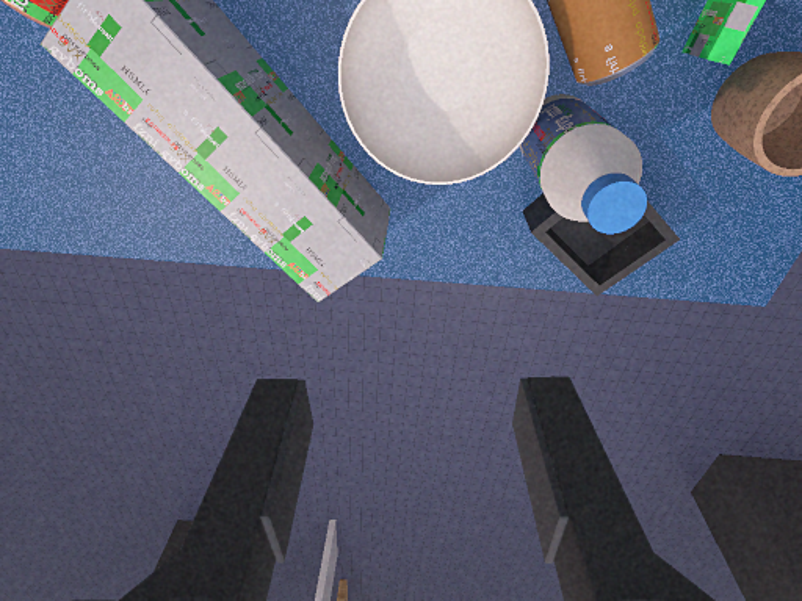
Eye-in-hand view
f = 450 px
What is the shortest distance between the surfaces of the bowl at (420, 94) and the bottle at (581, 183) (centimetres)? 0.9
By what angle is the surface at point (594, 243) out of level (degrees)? 0
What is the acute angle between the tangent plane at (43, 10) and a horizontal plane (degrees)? 45
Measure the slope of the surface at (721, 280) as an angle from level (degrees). 0
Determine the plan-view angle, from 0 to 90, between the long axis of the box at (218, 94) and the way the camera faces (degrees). 43
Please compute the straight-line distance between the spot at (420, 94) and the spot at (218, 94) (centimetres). 14.9
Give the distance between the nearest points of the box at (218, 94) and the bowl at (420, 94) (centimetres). 3.4
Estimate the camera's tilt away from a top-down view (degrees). 36
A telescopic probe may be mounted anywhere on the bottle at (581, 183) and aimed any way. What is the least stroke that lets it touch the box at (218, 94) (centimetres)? 11.9
